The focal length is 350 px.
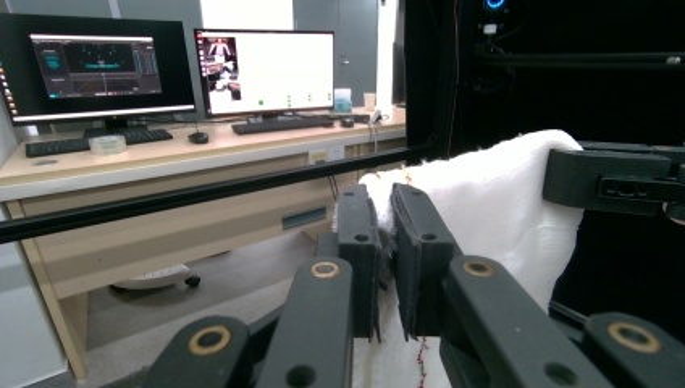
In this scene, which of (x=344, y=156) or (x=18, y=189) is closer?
(x=18, y=189)

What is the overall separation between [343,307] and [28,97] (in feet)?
5.336

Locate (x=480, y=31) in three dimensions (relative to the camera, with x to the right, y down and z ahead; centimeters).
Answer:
(49.7, -57.7, 124.0)

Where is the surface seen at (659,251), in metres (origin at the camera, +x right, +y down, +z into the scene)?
(0.839, 0.153, 0.915)

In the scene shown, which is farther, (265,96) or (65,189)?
(265,96)

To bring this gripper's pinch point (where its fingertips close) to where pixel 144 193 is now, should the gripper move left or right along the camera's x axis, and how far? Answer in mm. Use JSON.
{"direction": "left", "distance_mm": 638}

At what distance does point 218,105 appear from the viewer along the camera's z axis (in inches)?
58.95

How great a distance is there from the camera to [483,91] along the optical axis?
129.9 cm

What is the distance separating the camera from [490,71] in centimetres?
127.7

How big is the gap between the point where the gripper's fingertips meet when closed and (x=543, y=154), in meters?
0.091

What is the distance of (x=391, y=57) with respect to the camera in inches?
190.85

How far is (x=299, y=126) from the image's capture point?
1.539 meters

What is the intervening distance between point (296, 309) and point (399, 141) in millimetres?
1632

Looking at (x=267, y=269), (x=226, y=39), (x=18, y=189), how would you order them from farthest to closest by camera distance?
(x=267, y=269) > (x=226, y=39) > (x=18, y=189)

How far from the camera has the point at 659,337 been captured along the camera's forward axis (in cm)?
4.9

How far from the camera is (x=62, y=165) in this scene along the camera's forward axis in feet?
3.345

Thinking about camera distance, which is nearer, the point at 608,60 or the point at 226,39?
the point at 608,60

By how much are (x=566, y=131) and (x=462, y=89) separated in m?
0.372

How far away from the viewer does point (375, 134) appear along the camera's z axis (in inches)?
61.16

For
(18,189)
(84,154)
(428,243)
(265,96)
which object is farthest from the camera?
(265,96)

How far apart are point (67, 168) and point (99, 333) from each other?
0.770m

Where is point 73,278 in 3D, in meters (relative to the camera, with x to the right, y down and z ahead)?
(-0.858, 0.274, 1.110)

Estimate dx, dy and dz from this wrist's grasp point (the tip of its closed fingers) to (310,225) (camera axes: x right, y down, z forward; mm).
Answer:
(-145, 136, 1443)

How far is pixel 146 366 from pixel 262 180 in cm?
85.7

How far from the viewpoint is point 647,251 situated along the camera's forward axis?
94.0cm

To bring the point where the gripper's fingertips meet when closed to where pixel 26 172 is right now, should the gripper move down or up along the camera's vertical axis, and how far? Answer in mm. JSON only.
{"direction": "up", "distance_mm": 66}

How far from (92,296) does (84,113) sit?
85.0 centimetres
